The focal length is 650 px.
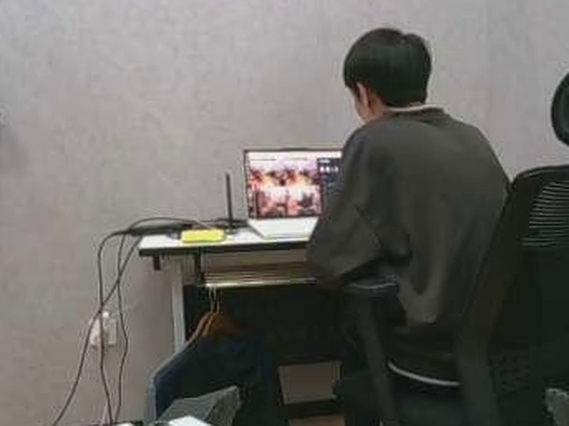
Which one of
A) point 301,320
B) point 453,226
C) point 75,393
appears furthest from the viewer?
point 75,393

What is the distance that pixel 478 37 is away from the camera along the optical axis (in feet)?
7.868

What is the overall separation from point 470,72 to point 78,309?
163.6cm

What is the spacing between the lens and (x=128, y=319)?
7.445 ft

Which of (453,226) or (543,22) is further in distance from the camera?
(543,22)

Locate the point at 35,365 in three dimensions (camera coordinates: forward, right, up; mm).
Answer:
(2249, -829, -515)

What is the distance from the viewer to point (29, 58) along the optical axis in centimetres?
217.6

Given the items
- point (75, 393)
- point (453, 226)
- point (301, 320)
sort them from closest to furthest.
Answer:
point (453, 226) < point (301, 320) < point (75, 393)

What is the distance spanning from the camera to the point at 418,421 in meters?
1.296

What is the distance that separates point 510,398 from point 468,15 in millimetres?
1632

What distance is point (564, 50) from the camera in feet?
6.243

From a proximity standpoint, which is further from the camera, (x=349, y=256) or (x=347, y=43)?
(x=347, y=43)

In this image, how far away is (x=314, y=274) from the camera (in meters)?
1.342

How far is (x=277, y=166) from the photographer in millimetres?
2125

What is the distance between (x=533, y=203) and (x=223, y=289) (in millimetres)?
1063

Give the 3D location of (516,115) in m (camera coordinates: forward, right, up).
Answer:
(2.213, 0.812, 0.345)

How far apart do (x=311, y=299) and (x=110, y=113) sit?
0.918 m

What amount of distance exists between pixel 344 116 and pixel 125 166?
77.1cm

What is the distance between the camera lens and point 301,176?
7.022 ft

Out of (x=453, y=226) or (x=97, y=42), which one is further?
(x=97, y=42)

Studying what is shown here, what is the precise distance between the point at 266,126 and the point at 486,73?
2.833ft

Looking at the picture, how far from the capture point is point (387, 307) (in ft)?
4.312

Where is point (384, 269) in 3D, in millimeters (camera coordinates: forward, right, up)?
(1339, 208, -118)
